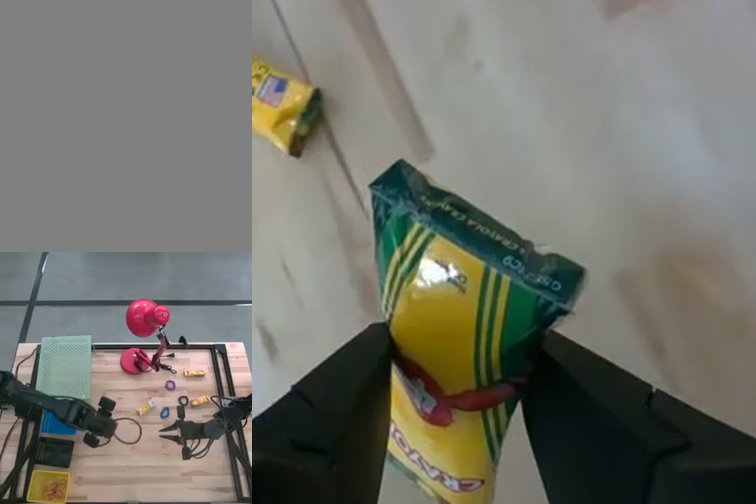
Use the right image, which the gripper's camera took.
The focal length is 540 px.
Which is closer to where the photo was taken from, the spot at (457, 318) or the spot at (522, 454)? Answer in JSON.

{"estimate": "spot at (457, 318)"}

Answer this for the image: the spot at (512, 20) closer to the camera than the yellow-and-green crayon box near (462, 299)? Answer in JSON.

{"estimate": false}

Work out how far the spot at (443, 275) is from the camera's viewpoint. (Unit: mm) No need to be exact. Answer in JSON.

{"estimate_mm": 87}

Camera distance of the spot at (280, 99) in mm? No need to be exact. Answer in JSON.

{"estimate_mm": 236}

